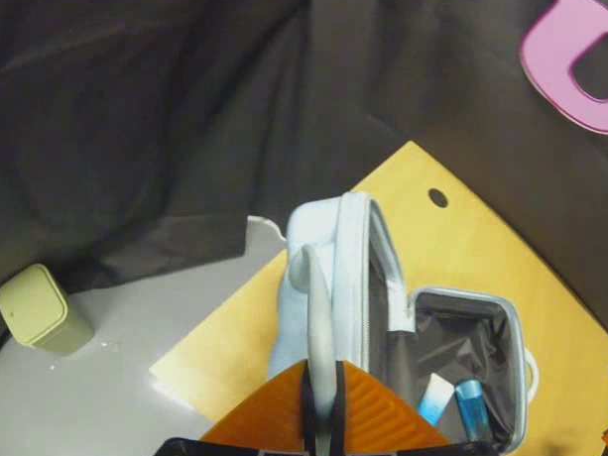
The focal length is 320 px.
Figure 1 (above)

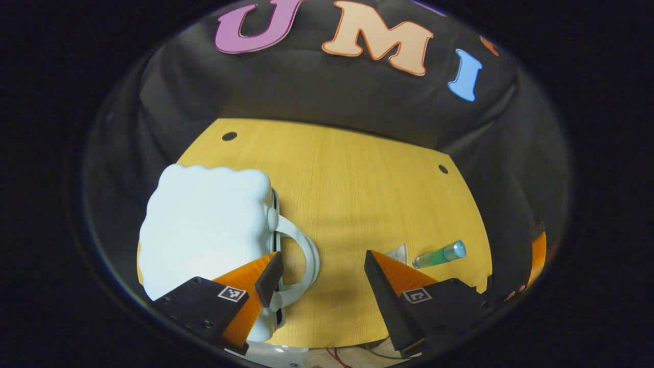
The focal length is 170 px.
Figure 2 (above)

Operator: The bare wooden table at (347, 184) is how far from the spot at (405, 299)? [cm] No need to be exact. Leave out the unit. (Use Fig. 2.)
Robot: 38
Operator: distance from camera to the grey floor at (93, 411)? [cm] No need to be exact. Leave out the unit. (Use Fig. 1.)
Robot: 66
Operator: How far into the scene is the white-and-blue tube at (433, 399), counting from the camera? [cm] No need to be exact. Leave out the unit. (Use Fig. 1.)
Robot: 35
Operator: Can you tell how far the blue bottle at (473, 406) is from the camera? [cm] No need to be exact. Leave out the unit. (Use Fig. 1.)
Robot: 34
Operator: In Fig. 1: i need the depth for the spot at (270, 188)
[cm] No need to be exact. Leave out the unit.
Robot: 102
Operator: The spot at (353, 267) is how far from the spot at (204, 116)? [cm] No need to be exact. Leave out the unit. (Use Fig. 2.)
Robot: 79
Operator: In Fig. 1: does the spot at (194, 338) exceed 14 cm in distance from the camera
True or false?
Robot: true
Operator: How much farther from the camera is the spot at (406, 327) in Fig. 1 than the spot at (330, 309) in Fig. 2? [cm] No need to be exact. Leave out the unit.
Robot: 12
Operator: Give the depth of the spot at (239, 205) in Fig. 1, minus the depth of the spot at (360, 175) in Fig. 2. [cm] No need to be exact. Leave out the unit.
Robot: 52
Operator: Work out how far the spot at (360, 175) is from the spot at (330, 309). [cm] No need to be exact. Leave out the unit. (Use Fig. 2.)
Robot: 39
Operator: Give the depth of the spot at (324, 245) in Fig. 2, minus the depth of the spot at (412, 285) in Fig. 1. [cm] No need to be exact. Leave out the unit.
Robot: -17
